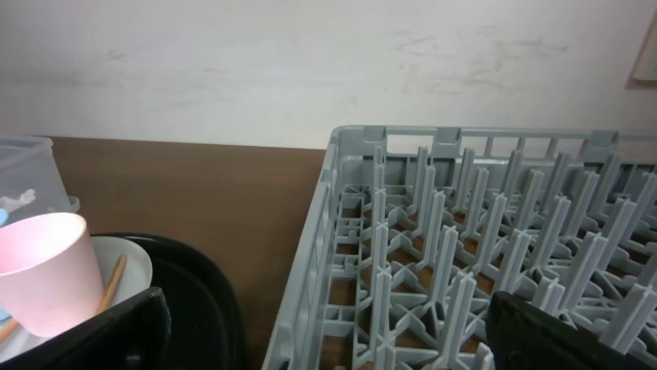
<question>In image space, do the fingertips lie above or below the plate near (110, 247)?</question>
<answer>Below.</answer>
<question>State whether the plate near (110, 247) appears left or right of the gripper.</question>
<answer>Left.</answer>
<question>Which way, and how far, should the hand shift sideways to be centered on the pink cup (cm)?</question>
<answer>Left by 21.6 cm.</answer>
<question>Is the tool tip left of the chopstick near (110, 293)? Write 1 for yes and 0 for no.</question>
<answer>0</answer>
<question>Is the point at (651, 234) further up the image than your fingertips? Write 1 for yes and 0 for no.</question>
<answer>1.</answer>
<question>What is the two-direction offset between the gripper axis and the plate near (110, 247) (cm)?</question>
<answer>Left by 23.9 cm and down by 14.3 cm.</answer>
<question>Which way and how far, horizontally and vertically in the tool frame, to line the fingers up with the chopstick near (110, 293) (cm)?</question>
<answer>Left by 20.3 cm and down by 15.1 cm.</answer>
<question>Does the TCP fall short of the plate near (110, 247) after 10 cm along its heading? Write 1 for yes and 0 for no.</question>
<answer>1</answer>
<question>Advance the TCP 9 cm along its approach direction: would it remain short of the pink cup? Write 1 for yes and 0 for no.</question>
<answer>1</answer>
